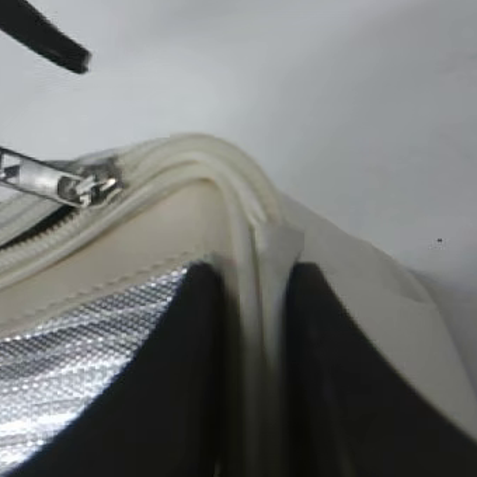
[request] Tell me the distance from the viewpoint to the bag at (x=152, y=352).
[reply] ~3 in
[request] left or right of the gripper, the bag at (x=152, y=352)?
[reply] Left
